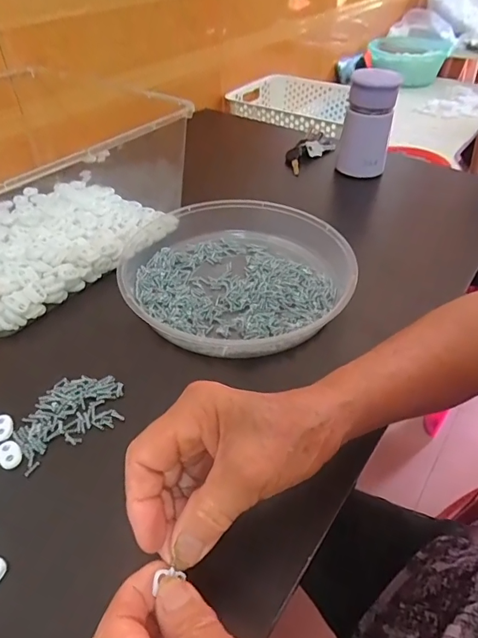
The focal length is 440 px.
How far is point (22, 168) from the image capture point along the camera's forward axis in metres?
0.655

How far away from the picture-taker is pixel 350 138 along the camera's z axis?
2.080ft

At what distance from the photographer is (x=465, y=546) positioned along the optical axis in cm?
36.4

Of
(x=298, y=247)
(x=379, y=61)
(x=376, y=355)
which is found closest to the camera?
(x=376, y=355)

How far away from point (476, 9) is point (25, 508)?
2.244 meters

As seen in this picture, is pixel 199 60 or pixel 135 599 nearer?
pixel 135 599

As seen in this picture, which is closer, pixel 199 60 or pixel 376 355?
pixel 376 355

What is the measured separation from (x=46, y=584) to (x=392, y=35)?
183.4 cm

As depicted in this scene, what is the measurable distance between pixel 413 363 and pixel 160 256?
1.023 feet

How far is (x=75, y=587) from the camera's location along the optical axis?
0.281 metres

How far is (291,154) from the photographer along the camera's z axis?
695 mm

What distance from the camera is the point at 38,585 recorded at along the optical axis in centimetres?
27.4

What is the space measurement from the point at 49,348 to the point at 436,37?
71.92 inches

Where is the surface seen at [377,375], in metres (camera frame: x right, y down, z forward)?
(0.083, 0.034, 0.261)

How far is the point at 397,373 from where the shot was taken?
264mm

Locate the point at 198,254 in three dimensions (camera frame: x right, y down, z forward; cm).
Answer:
(-4.7, -7.5, 50.6)

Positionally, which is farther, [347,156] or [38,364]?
[347,156]

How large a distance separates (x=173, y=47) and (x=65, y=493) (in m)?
0.809

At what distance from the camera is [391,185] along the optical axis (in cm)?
67.1

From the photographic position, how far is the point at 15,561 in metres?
0.278

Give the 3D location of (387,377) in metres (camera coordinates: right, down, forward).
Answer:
(0.089, 0.035, 0.260)

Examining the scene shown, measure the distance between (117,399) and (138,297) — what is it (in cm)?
11.8

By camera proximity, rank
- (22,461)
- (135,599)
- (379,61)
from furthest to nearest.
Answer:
(379,61) > (22,461) > (135,599)
